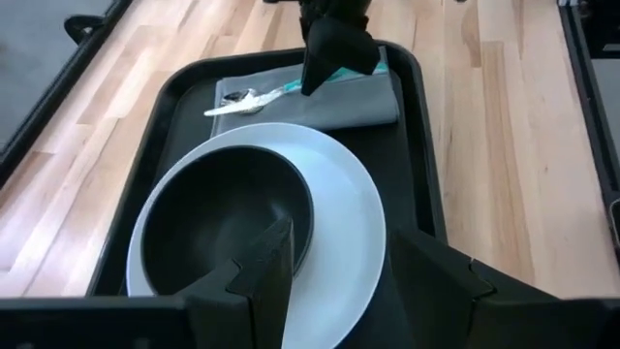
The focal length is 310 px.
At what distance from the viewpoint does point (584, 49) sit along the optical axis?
0.377m

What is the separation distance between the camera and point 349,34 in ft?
0.875

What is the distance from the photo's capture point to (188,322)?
0.117 ft

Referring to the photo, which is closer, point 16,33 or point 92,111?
point 92,111

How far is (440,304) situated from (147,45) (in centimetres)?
62.6

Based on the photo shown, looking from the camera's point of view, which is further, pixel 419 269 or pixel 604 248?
pixel 604 248

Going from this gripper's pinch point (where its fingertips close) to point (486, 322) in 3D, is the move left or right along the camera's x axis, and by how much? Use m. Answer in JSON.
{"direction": "right", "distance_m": 0.021}

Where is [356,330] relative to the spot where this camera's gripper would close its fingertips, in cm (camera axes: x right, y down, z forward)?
(2.9, 11.8, 17.0)

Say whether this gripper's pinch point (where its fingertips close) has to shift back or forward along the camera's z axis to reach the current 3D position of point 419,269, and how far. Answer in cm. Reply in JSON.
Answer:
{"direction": "back", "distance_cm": 3.0}

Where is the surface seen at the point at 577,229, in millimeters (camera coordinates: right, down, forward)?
(245, 48, 287)

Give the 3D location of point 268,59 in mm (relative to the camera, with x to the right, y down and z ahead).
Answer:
(-62, -167, 445)

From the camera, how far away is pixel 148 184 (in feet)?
1.287

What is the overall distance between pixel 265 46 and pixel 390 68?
200 mm

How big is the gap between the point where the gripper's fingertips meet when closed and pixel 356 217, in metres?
0.207

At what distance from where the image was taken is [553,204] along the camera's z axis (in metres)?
0.301

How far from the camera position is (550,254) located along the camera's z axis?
280 mm

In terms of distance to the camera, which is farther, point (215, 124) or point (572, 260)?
point (215, 124)

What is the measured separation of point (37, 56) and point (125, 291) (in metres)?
2.909

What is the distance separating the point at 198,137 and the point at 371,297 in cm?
29.7

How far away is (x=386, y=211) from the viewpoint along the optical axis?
32.6cm

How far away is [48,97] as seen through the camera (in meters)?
0.496

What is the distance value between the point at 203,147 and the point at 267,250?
1.094ft

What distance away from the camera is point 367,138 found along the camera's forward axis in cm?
37.2

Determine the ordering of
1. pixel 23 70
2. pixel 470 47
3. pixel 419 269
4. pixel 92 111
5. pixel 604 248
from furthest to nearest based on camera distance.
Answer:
pixel 23 70, pixel 92 111, pixel 470 47, pixel 604 248, pixel 419 269

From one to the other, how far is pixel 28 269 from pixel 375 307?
40.5 cm

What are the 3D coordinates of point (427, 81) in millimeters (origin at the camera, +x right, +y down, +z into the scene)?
(147, -121, 399)

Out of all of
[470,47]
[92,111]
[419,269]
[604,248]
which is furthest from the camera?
[92,111]
